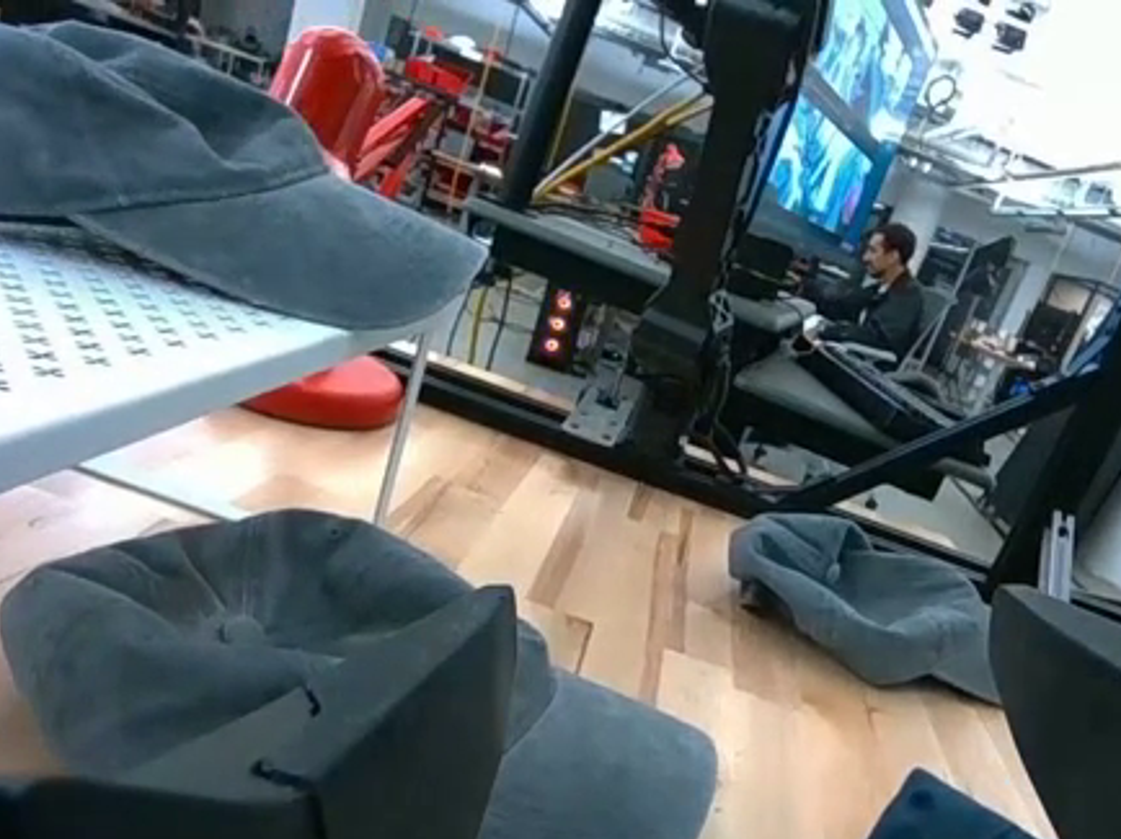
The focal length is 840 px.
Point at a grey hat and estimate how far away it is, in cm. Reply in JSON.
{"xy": [81, 127], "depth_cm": 28.2}
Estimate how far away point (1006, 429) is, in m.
0.78
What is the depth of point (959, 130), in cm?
398.2
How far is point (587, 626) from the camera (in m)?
0.50
